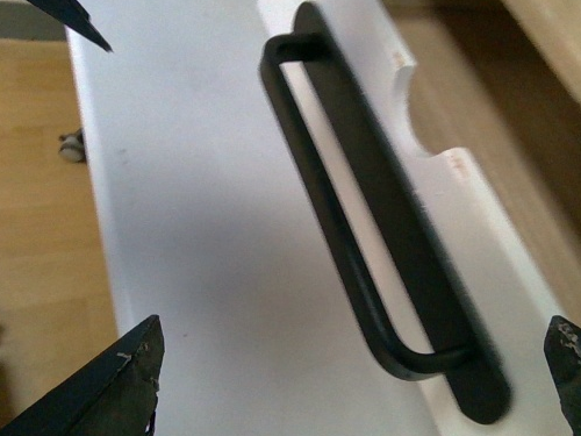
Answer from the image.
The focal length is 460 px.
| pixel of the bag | no bag in this image |
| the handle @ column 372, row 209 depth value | 0.193 m |
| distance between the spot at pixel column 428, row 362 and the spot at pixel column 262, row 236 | 0.215 m |
